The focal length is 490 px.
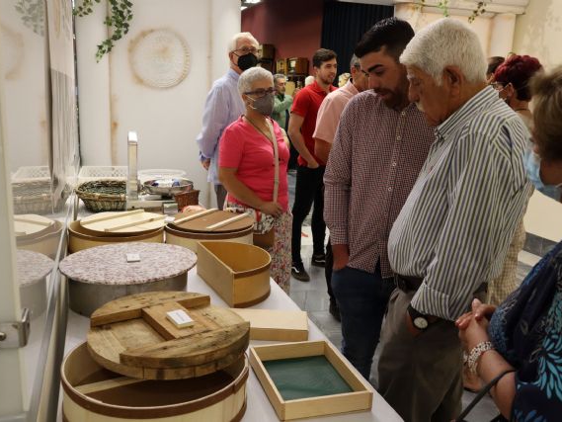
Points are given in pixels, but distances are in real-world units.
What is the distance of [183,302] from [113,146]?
3.43 metres

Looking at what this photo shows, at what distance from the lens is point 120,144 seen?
14.0ft

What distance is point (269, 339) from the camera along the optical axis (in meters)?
1.26

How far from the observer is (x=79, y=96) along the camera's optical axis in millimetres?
3911

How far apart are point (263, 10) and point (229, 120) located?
939 cm

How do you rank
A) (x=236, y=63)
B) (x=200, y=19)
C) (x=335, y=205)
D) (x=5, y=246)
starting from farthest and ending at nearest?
(x=200, y=19)
(x=236, y=63)
(x=335, y=205)
(x=5, y=246)

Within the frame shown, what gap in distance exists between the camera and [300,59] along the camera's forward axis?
32.7ft

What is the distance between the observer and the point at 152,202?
95.8 inches

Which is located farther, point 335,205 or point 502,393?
point 335,205

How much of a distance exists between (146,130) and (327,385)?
12.0 feet

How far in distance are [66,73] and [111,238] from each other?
78cm

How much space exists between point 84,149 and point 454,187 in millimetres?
3386

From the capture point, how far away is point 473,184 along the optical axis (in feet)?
4.29

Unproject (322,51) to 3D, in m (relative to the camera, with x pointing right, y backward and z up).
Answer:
(0.35, -4.21, 1.36)

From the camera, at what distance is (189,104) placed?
4404 mm

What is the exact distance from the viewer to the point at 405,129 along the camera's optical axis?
178 cm

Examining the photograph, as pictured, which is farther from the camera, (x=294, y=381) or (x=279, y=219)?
(x=279, y=219)

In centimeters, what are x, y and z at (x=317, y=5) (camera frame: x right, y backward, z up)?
(68, -922, 385)

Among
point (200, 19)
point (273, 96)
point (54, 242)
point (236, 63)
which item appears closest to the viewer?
point (54, 242)

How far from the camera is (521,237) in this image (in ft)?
8.63

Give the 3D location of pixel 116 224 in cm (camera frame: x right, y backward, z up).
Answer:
(-61, -179, -5)

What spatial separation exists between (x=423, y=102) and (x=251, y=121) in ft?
3.97
